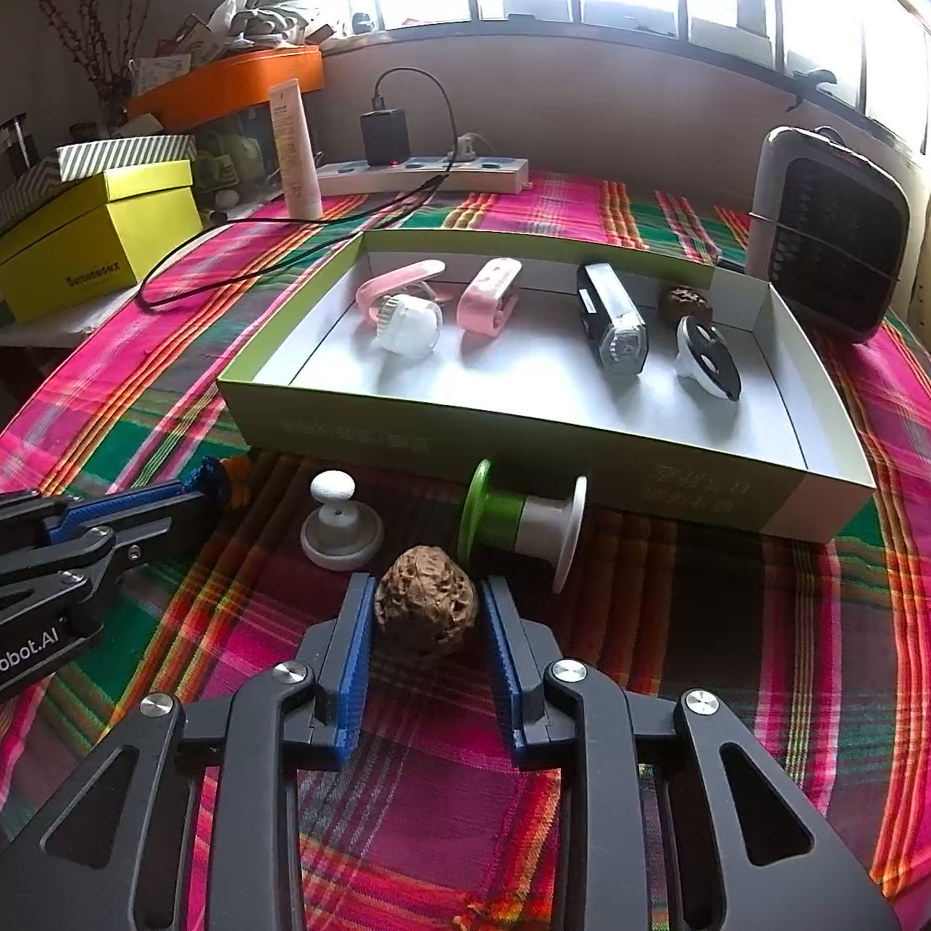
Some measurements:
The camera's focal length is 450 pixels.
What displacement of the wrinkled brown walnut at (424, 602), in camera-frame left/right, up/down and forward/back, would make it coincide with the box at (737, 471)? Measure in centimetres. Roughly is fine.

right: 9, up: 3 and forward: 1

is a 4 cm opening between the fingers wide enough for the wrinkled brown walnut?

yes

